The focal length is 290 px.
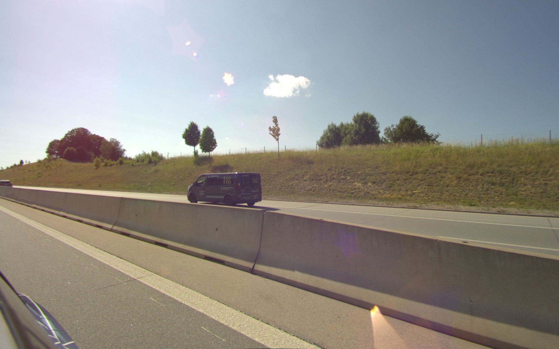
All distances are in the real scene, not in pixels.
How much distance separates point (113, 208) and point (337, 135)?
46909 millimetres

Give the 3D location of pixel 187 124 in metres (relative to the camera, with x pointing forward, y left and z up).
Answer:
(50.26, 15.12, 8.23)

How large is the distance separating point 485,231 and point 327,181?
52.8 ft

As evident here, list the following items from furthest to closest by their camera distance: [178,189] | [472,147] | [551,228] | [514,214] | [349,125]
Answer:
[349,125] → [178,189] → [472,147] → [514,214] → [551,228]

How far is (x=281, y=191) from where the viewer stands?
13.5 meters

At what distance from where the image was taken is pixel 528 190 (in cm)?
1547

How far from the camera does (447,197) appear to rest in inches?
671

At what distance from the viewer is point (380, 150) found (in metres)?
27.2

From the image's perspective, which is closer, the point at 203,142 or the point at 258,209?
the point at 258,209

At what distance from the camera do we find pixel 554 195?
14503mm

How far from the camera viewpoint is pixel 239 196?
50.2 ft

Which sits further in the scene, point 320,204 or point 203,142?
point 203,142

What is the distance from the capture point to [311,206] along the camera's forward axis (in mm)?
16417

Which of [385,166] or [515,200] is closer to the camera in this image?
[515,200]

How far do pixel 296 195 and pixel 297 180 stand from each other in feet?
2.51

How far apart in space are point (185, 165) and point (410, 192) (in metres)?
34.8

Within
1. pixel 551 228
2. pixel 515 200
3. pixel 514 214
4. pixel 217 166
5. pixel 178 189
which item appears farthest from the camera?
pixel 217 166

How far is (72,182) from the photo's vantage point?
70.4 meters

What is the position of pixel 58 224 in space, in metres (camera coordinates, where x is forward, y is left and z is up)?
(9.61, 7.17, -1.66)

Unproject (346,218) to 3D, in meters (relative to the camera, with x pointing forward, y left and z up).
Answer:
(11.44, -2.82, -1.72)

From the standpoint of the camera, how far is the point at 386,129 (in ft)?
202

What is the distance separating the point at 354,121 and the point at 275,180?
38027 mm

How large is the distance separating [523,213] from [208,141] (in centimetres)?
3527
